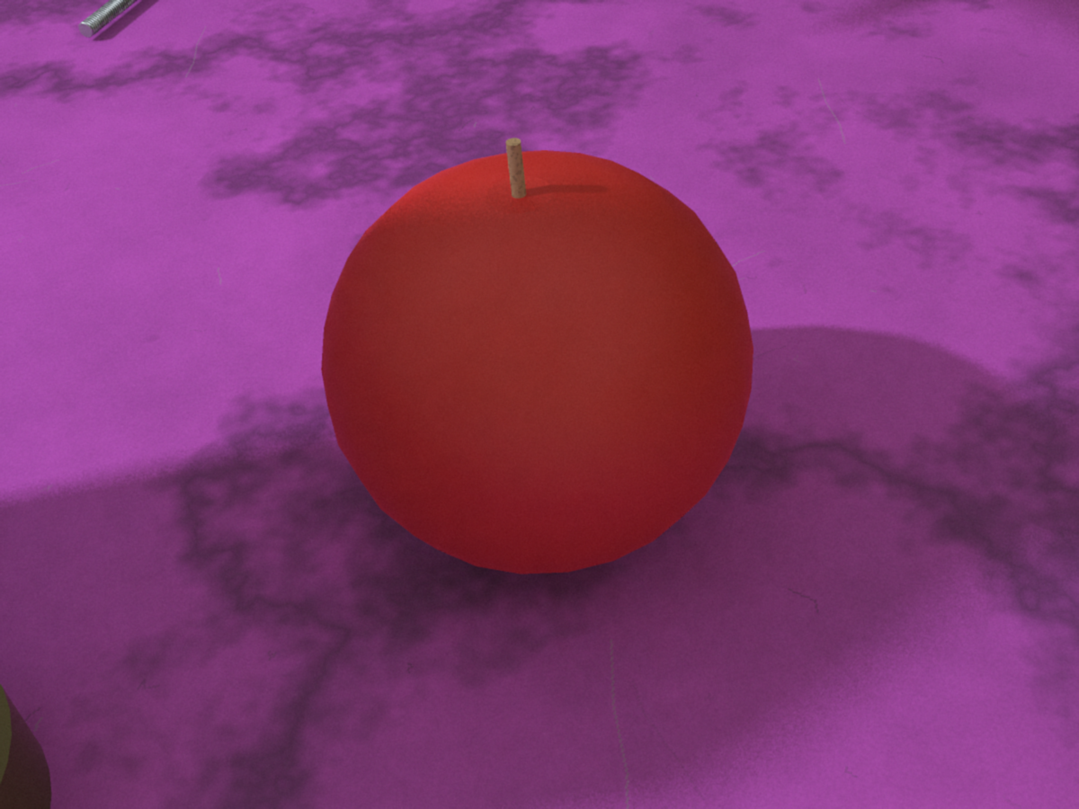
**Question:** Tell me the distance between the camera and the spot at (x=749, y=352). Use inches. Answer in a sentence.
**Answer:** The spot at (x=749, y=352) lies at roughly 8.7 inches from the camera.

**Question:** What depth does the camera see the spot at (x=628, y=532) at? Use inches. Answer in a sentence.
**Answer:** Seen from the camera, the spot at (x=628, y=532) lies at a depth of 8.4 inches.

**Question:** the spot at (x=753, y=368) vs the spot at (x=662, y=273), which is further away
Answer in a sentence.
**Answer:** Looking at the spot at (x=753, y=368) and the spot at (x=662, y=273), the one further back is the spot at (x=753, y=368).

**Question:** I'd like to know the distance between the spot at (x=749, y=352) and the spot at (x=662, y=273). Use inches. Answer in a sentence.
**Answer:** The 3D distance between the spot at (x=749, y=352) and the spot at (x=662, y=273) comes to 1.1 inches.

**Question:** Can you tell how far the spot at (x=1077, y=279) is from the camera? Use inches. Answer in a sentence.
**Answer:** The picture puts the spot at (x=1077, y=279) at a depth of 11.7 inches.

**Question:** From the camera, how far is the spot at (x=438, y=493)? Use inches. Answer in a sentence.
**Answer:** The spot at (x=438, y=493) lies at roughly 8.1 inches from the camera.

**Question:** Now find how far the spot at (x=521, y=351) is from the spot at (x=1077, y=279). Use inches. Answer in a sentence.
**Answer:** Taking depth into account, the spot at (x=1077, y=279) and the spot at (x=521, y=351) are 6.7 inches apart.

